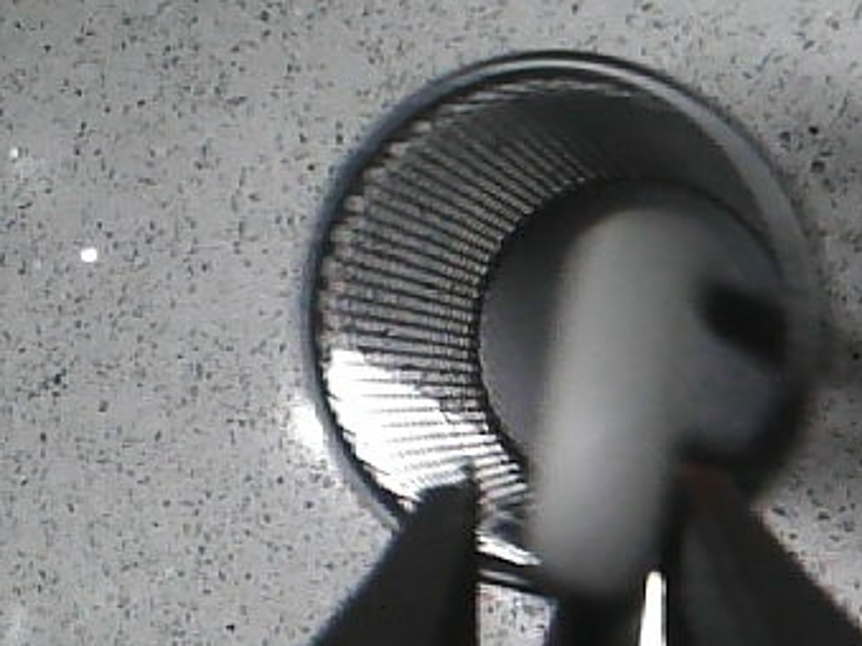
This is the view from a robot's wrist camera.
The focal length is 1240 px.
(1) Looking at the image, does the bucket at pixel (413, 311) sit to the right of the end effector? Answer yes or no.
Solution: no
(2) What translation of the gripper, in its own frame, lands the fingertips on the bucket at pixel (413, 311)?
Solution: Move the gripper 3.2 centimeters left, 3.6 centimeters down and 14.1 centimeters forward.
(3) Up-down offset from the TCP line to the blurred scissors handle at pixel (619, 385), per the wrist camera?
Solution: 1.6 centimeters up relative to the gripper axis.
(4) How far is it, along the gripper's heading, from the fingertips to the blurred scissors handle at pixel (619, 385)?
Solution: 0.7 centimeters more.
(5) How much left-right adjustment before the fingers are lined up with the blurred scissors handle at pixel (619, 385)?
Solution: Just about 0.4 centimeters right.
